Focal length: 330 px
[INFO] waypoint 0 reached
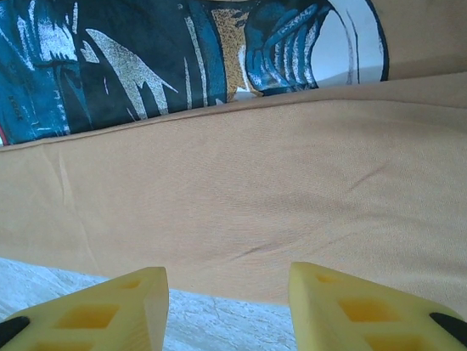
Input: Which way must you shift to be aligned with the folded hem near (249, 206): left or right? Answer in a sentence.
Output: Relative to the end effector, the folded hem near (249, 206) falls on the right.
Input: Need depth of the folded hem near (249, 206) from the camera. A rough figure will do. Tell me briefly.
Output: The depth of the folded hem near (249, 206) is 163 mm.
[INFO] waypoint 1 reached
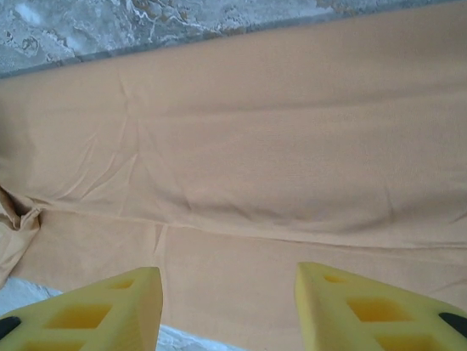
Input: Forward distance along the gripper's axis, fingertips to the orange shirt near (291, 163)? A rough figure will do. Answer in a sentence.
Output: For the fingertips to be even with the orange shirt near (291, 163), the arm must advance 104 mm.
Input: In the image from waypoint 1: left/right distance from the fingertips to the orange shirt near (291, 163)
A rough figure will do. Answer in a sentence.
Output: The arm's lateral step to align the jaws with the orange shirt near (291, 163) is 39 mm to the right.
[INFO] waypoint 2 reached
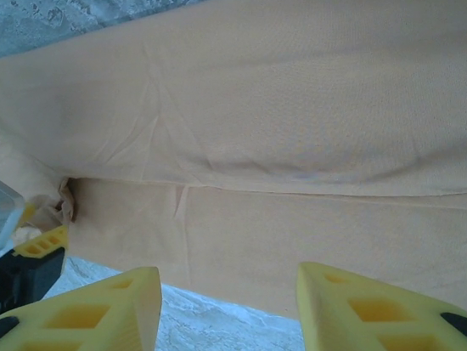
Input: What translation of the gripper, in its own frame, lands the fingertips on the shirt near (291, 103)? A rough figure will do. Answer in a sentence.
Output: In gripper coordinates, the offset from the fingertips to the shirt near (291, 103) is 39 mm to the right, 15 mm up and 121 mm forward.
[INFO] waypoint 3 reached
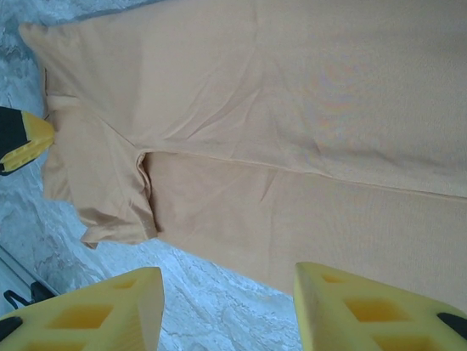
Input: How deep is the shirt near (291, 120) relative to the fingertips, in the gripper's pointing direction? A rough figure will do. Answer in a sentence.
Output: Depth-wise, along the approach, the shirt near (291, 120) lies in front of the fingers by 134 mm.
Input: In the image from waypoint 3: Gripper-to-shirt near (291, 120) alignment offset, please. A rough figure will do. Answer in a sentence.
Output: The planar move that aligns the end effector with the shirt near (291, 120) is 43 mm to the right and 0 mm up.
